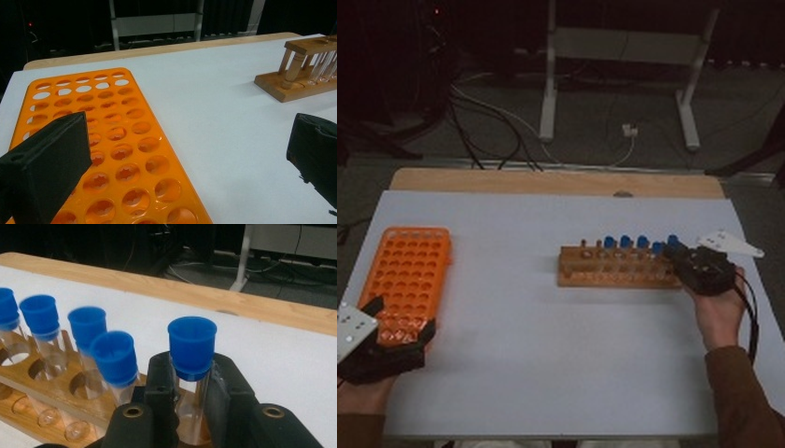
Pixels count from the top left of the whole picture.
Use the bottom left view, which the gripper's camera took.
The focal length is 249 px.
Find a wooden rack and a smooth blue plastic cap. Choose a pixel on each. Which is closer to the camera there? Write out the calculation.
Wooden rack: pixel (8, 373), depth ≈ 14.2 cm
Smooth blue plastic cap: pixel (192, 347), depth ≈ 7.2 cm
Compare the depths: 7.2 < 14.2
Closer: smooth blue plastic cap
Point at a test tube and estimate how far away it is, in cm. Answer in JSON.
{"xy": [189, 396], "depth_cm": 8.3}
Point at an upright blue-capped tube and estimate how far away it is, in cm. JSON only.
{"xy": [191, 373], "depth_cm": 7.8}
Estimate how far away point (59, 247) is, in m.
1.474
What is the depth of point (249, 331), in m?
0.299
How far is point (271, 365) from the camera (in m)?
0.255
